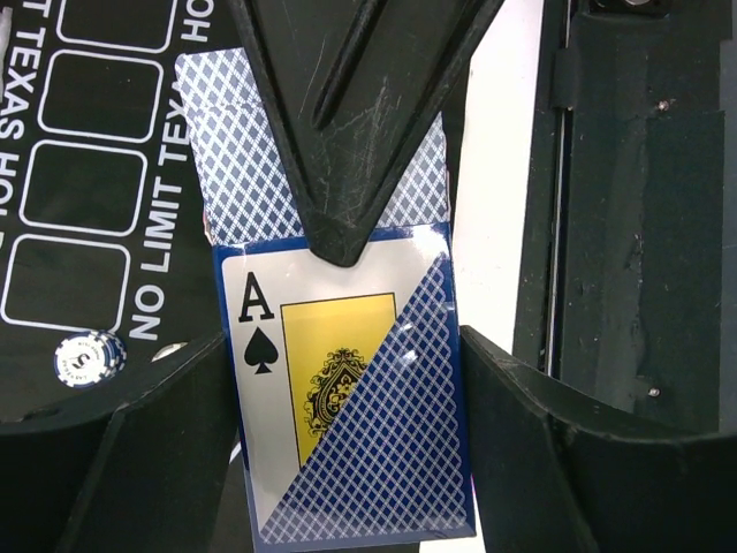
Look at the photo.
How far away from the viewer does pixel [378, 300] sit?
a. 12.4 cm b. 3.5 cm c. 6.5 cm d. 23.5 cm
a
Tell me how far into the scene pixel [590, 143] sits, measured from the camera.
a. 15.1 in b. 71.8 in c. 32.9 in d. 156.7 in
a
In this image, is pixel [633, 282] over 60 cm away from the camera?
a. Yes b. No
b
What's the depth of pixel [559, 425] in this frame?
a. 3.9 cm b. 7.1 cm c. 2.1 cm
b
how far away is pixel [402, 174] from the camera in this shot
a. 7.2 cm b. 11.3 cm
b
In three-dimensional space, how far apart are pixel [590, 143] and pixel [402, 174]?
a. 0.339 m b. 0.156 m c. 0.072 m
a
